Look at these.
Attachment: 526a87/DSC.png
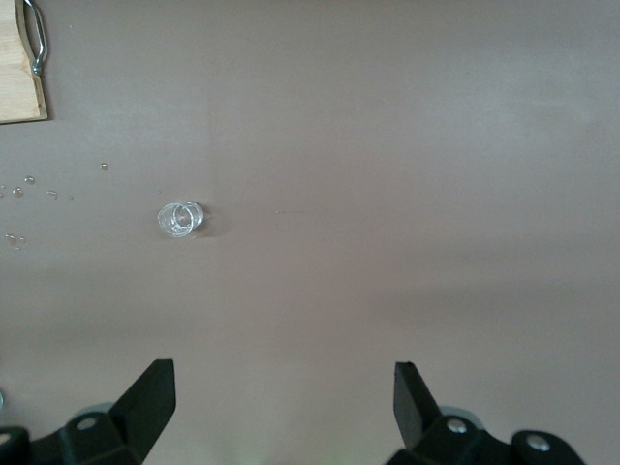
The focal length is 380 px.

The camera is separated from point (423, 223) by 58.8 centimeters.
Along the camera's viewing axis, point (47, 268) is 60.1 centimeters out.
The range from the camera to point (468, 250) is 59.6 centimeters.
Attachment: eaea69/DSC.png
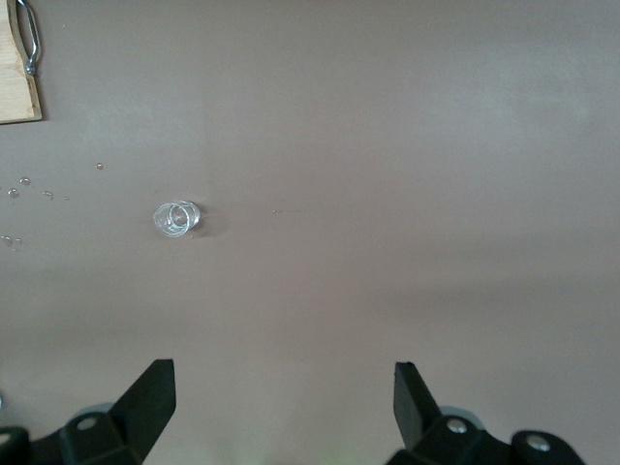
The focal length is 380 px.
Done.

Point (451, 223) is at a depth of 58.6 centimeters.
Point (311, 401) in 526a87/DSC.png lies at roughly 64.4 centimeters from the camera.
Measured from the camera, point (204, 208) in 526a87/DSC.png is 58.3 centimeters away.
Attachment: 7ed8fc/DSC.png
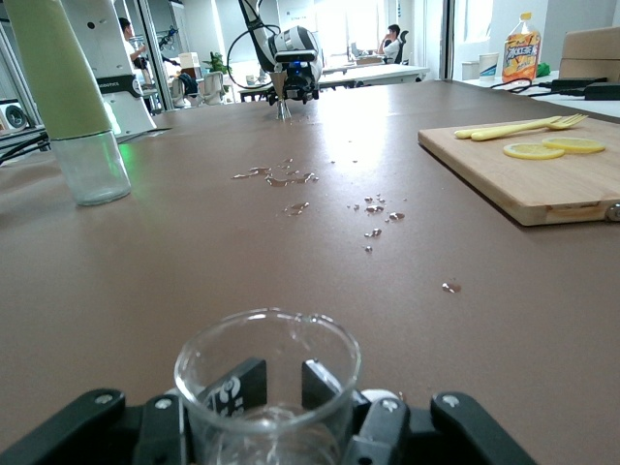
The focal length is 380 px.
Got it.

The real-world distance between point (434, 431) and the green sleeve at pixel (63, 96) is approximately 49.7 centimeters.
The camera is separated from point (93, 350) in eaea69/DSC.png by 62.5 centimeters.
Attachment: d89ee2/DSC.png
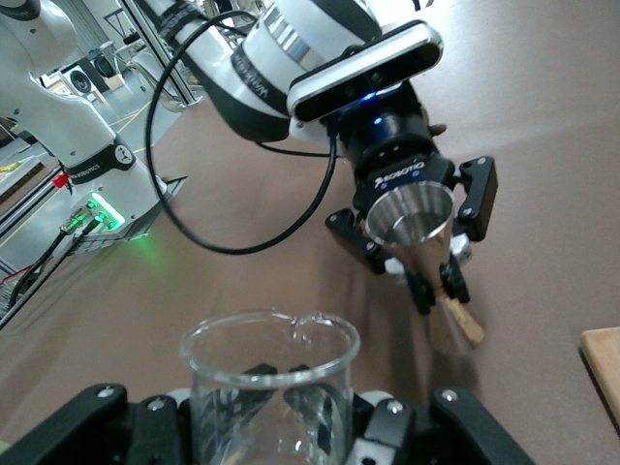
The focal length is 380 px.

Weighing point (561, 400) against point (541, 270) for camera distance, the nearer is point (561, 400).
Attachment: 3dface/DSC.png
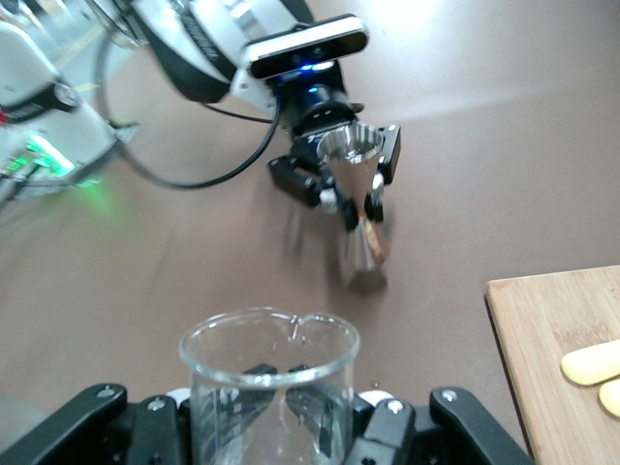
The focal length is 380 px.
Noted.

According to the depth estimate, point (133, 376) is 38.5 centimeters from the camera.
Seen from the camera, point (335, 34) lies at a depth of 29.2 centimeters.
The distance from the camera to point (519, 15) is 63.1 centimeters.
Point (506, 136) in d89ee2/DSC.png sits 50.1 centimeters from the camera.
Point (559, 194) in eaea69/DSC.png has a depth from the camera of 57.7 centimeters.
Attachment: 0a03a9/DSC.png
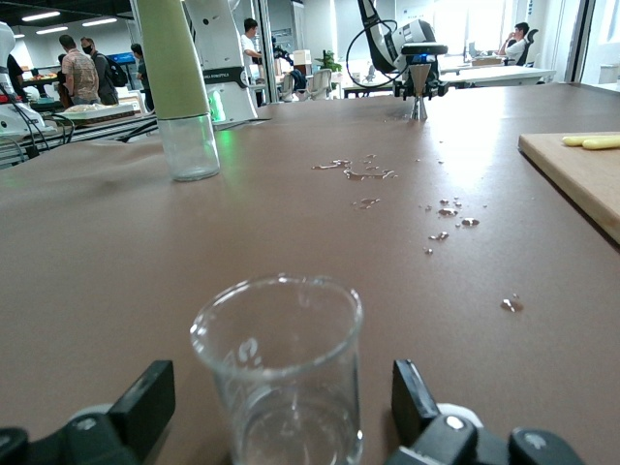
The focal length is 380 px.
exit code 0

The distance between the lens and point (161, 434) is 14.6 centimeters.
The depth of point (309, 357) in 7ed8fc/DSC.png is 17.4 centimeters.
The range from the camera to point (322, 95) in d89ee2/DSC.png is 24.2 centimeters.
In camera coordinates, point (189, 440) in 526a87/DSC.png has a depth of 65.7 centimeters.
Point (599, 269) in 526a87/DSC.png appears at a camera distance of 60.2 centimeters.
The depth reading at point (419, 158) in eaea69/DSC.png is 56.7 centimeters.
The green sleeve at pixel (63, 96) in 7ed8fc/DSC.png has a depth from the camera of 42.1 centimeters.
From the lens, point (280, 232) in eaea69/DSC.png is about 58.8 centimeters away.
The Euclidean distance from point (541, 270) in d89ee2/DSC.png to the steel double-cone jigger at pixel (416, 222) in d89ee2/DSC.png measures 18.9 centimeters.
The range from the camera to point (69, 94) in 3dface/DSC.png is 67.8 centimeters.
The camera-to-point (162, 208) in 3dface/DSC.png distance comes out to 56.7 centimeters.
